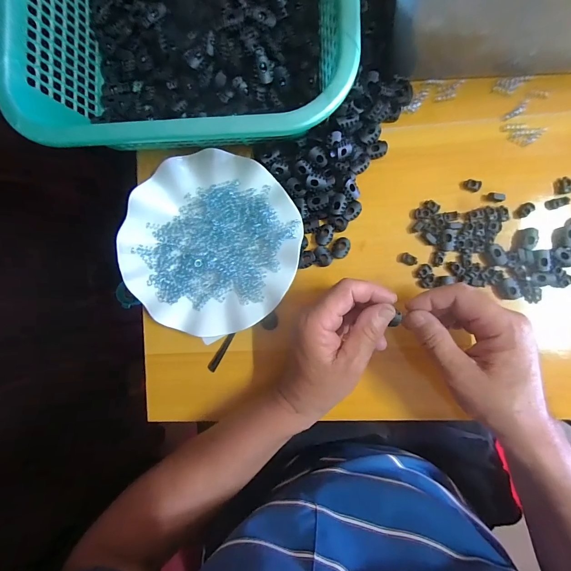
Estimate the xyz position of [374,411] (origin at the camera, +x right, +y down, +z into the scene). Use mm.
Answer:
(94, 133, 348)

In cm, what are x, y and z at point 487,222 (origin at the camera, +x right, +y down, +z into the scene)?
(19.7, -6.2, 32.3)

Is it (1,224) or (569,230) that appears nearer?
(569,230)

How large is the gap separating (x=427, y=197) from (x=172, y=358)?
317 mm

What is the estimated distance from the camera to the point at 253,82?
30.4 centimetres

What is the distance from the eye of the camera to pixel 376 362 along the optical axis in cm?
34.5

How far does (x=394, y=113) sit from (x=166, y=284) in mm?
290

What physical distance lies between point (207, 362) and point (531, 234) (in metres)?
0.349

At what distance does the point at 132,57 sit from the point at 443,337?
0.409 metres

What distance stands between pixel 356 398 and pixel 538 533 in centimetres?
18.1

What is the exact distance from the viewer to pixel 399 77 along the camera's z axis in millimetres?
323

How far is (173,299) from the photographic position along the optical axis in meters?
0.341

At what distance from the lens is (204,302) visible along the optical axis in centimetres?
34.4

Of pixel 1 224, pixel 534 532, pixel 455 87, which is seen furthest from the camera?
pixel 1 224

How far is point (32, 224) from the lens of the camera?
1.705ft

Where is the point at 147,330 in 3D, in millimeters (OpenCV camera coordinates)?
(-151, 49, 361)

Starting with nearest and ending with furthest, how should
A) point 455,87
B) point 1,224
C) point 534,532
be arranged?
point 534,532
point 455,87
point 1,224

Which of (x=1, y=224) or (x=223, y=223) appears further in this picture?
(x=1, y=224)

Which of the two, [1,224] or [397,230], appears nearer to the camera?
[397,230]

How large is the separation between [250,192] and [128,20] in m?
0.217

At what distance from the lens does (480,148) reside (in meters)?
0.327

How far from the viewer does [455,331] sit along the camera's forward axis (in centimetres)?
31.0

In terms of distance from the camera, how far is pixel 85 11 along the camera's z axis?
0.345 meters
